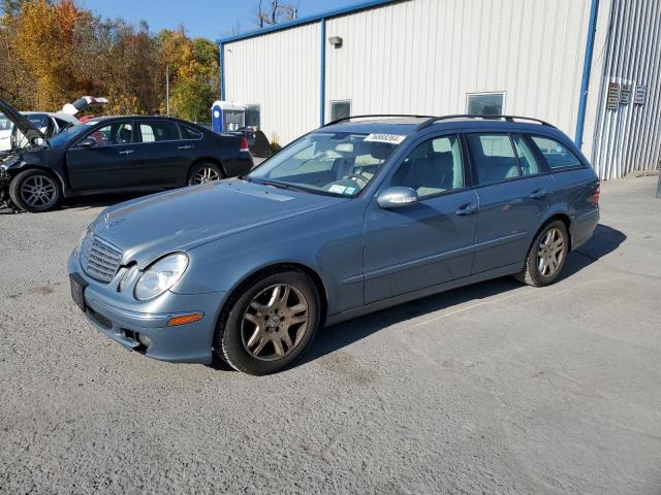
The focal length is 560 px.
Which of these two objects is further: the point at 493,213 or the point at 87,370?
the point at 493,213

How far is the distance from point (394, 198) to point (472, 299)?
1643 millimetres

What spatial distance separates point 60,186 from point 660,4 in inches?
508

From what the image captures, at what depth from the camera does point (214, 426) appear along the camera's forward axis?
289 centimetres

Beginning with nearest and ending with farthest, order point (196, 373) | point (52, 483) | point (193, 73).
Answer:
point (52, 483)
point (196, 373)
point (193, 73)

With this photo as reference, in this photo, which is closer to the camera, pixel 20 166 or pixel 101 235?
pixel 101 235

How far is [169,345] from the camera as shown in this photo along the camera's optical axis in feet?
10.2

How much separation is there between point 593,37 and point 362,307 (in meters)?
9.85

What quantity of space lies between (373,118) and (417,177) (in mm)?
1472

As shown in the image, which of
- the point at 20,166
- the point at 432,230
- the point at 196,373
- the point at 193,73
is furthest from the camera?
the point at 193,73

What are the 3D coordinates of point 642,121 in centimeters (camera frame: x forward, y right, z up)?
(1326, 742, 301)

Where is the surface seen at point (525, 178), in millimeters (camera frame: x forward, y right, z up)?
(4863, 1696, 598)

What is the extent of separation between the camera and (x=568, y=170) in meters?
5.36

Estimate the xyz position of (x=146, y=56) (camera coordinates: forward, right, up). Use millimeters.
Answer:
(37531, -12396, 12882)

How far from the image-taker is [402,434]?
2848 millimetres

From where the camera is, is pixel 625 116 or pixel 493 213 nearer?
pixel 493 213

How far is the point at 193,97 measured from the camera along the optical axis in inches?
1403

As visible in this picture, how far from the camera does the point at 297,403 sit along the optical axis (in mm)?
3131

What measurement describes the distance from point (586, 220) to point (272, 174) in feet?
10.4

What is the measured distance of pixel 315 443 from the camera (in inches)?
109

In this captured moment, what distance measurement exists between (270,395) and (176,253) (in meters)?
0.97

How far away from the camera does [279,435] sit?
9.27 feet

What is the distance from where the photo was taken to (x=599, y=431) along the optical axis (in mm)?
2906
